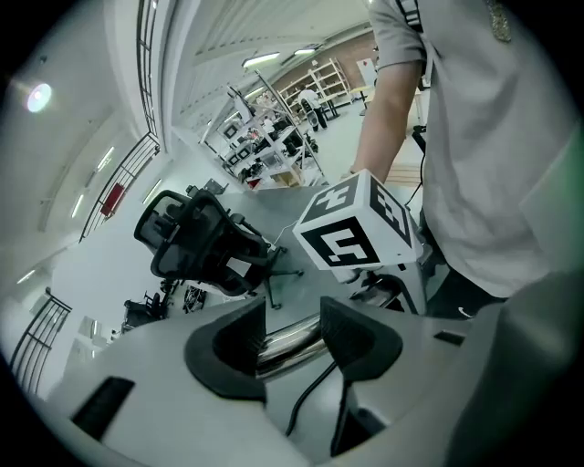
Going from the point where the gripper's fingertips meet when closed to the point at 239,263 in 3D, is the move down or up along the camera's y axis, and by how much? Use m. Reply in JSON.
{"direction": "down", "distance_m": 0.158}

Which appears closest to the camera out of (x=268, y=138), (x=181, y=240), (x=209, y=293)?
(x=181, y=240)

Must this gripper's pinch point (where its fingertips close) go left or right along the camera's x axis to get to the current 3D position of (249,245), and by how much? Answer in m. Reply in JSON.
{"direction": "left", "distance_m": 0.313}

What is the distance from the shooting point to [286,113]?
5.318ft

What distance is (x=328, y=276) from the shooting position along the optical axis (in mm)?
1147

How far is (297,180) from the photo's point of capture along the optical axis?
2.06 metres

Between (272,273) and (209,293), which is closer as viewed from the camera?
(272,273)

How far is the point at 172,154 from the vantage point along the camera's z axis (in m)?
3.82

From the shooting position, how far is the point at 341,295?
997mm

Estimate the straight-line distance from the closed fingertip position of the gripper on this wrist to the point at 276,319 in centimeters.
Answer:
133.0

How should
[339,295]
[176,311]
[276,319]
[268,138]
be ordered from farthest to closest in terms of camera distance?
[176,311] > [268,138] > [276,319] > [339,295]

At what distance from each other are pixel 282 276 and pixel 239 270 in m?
0.64

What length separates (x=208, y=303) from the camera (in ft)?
6.16

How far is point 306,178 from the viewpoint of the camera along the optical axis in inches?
95.83

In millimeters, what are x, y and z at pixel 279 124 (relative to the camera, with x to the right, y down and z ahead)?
(-233, -2049, 2277)

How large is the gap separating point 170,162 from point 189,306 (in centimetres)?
544.3

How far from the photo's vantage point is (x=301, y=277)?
50.52 inches

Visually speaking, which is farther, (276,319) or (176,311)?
(176,311)

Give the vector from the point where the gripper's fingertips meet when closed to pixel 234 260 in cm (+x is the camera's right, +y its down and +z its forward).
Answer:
(-36.8, 13.6, 72.0)

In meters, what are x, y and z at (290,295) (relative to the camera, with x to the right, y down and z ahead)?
(-0.011, 0.622, 1.239)

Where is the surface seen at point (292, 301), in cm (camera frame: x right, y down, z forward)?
(0.6, 65.5, 119.3)

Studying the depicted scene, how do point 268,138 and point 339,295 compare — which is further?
point 268,138

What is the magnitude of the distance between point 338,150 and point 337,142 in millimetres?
483

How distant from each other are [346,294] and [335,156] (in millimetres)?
2777

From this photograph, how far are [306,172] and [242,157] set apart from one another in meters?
1.23

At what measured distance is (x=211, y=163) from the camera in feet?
8.89

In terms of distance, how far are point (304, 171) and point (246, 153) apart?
1135 mm
